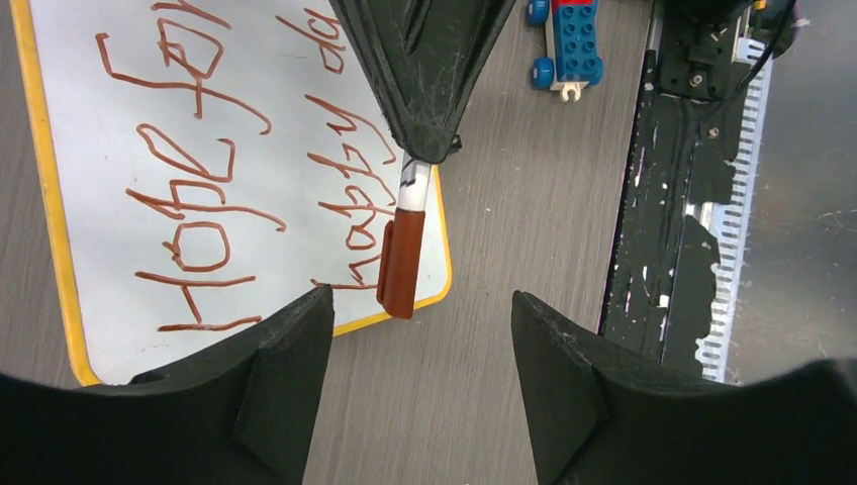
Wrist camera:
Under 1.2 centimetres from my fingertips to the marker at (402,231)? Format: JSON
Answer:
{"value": false}
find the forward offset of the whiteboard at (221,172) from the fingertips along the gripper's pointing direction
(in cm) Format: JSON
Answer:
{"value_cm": 11.0}
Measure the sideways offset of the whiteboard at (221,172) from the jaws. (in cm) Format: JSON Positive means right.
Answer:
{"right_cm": -11.6}
